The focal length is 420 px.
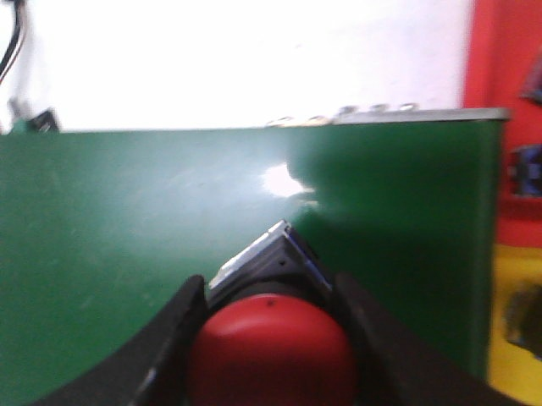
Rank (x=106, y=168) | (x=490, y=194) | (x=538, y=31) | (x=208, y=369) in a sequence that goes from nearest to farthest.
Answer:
1. (x=208, y=369)
2. (x=490, y=194)
3. (x=106, y=168)
4. (x=538, y=31)

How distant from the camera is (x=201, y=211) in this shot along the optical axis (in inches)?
8.35

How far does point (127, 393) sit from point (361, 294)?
58mm

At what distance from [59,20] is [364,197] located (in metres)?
0.250

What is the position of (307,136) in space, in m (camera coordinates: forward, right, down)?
(0.203, 0.019, -0.028)

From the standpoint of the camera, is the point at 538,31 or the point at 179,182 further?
the point at 538,31

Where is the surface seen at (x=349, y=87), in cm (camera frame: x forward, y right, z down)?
(26.9, 5.2, -6.8)

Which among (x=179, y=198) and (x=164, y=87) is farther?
(x=164, y=87)

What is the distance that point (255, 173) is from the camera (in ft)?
0.680

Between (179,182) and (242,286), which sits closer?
(242,286)

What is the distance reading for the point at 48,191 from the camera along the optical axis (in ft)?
0.734

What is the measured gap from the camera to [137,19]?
0.289m

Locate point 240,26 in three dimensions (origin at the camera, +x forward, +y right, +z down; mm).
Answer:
(279, -18, -111)

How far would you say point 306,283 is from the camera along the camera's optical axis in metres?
0.112

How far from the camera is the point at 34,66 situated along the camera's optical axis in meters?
0.301

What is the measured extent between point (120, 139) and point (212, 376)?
16.3 centimetres

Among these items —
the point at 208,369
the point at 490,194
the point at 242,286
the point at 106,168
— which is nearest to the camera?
the point at 208,369

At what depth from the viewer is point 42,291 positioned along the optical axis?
22.6 centimetres

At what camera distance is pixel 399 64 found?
0.264m

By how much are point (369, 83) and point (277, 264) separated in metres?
0.190

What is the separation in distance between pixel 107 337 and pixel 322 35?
22.0cm

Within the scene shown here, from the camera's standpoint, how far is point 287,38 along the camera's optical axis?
27.4cm

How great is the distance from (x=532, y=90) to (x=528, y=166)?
4.3cm
